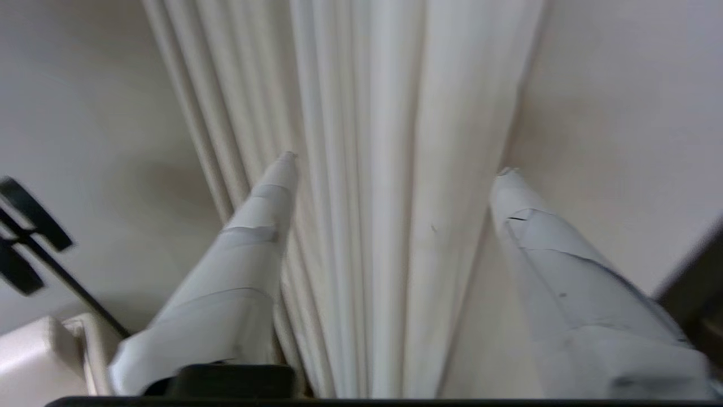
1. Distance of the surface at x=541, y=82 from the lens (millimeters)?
About 346 mm from the camera.
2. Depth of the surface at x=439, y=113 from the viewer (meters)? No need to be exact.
The surface at x=439, y=113 sits about 0.32 m away.
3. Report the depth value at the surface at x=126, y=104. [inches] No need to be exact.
About 27 in from the camera.
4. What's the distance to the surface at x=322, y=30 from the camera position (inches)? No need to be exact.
About 13 in from the camera.
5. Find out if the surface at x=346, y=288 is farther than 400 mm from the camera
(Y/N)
Y
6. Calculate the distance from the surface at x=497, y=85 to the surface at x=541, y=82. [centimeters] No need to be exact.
About 7 cm, straight-line.
